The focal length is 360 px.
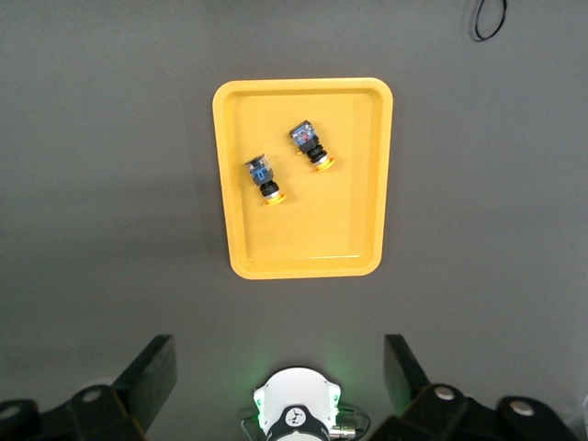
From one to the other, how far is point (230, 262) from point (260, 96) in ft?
0.981

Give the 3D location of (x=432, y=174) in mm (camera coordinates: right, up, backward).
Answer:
(229, 81, -599)

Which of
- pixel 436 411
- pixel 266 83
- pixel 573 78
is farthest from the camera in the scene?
pixel 573 78

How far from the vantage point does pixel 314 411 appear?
2.265 ft

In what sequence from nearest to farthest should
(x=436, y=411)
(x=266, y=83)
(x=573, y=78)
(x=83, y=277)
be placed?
1. (x=436, y=411)
2. (x=266, y=83)
3. (x=573, y=78)
4. (x=83, y=277)

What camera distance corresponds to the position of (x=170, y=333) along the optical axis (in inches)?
28.32

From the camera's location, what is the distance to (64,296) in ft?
2.227

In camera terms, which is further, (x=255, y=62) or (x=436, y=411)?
(x=255, y=62)

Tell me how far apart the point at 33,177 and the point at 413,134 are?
24.78 inches

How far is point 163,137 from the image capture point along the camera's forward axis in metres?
0.564

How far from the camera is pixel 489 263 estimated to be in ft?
2.200

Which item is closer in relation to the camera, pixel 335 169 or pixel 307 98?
pixel 307 98

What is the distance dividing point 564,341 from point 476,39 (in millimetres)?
654

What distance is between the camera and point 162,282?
2.202 ft

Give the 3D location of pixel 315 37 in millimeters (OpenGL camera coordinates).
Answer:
(28, 267, -512)

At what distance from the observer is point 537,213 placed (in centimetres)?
63.2

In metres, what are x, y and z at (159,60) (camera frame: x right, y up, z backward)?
(-0.202, 0.238, -0.519)

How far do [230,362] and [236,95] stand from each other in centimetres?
54.1

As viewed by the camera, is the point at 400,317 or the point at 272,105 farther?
the point at 400,317

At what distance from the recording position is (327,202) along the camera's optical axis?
2.013ft

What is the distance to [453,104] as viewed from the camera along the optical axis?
0.554m

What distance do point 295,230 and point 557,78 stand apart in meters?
0.475

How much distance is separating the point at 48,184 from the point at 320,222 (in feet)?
1.521
